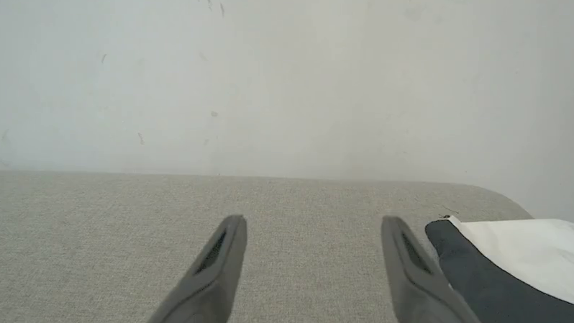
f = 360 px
How far into the scene is pixel (x=32, y=204), counting from the camera? Answer in a sentence. It's 40.1 cm away.
In terms of distance from the camera, does pixel (x=124, y=319) exceed pixel (x=178, y=251)? Yes or no? no
how far pixel (x=124, y=319) from pixel (x=507, y=141)
Tell me briefly. Close to 61.0 cm.
How long would a straight line from pixel (x=32, y=204) to pixel (x=274, y=43) be? Tell me briefly. Just about 36.2 cm.
Between pixel (x=178, y=251) and pixel (x=86, y=223), how far is it? Tell me briefly. roughly 10.8 cm
Does the camera see pixel (x=86, y=223) at a greater distance than pixel (x=274, y=43)? Yes or no? no
